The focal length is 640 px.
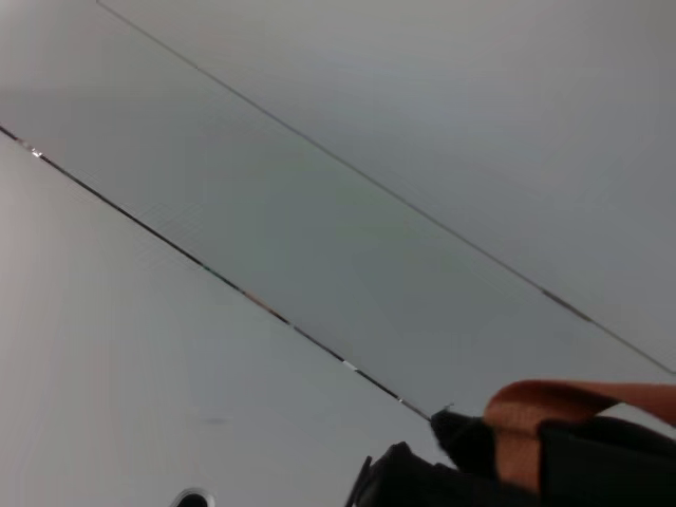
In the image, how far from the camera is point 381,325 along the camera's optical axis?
30.15 inches

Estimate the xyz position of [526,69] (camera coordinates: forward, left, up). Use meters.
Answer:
(0.400, -0.113, 0.116)

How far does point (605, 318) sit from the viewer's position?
0.534m

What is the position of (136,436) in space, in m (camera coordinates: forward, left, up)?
(0.822, 0.266, -0.232)

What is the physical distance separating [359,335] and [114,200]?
0.418 metres

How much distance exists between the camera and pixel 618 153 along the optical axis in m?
0.409

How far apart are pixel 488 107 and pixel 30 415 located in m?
0.692

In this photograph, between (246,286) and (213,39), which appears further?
(246,286)

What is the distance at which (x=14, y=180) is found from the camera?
95.0cm

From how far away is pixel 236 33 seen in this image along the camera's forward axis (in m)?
0.527

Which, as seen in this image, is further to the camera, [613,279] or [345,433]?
[345,433]

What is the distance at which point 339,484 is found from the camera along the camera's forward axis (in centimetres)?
83.8

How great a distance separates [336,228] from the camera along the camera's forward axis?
66.4 cm

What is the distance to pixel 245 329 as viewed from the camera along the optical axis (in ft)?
2.962

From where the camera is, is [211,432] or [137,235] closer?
[211,432]

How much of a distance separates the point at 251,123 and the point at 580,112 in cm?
31.5

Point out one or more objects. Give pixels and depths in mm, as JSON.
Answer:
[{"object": "strap handle", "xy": [550, 407], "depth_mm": 209}]

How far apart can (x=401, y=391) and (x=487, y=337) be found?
24.8 centimetres
